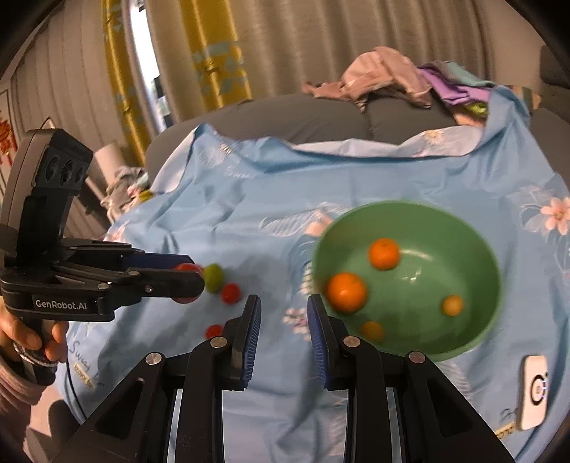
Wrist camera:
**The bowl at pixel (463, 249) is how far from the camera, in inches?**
7.9

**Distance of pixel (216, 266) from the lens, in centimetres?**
30.4

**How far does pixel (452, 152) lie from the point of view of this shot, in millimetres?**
385

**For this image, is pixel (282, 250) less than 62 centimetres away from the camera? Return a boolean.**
True

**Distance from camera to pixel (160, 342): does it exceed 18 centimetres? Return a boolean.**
True

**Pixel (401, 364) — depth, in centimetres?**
6.5

